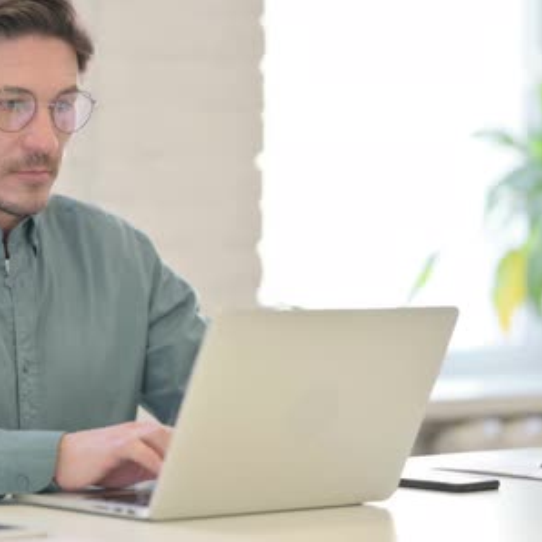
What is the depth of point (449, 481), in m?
3.349
